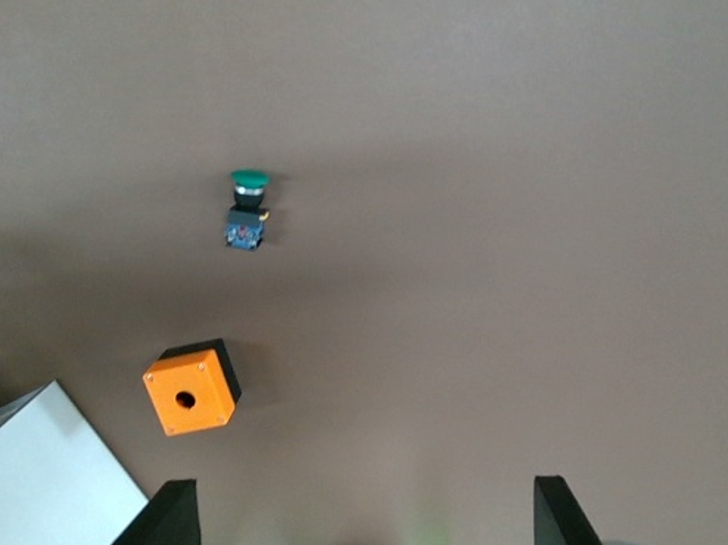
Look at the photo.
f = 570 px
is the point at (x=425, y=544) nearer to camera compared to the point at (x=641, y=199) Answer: No
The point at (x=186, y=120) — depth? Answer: 0.598 meters
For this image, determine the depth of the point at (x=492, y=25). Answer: 0.550 meters
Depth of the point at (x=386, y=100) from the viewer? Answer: 0.578 meters
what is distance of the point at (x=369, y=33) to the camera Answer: 0.560 meters
